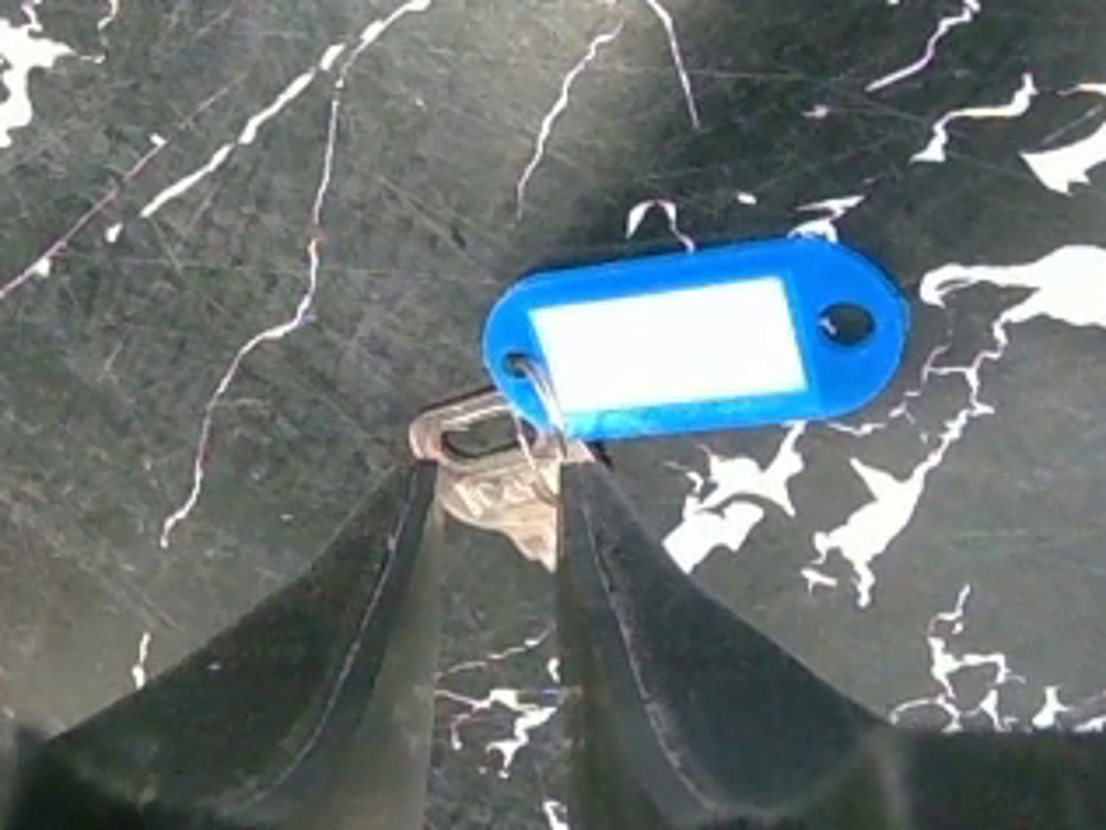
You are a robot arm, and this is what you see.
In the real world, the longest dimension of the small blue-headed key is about 5 cm.
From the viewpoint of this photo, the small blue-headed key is 15 cm away.
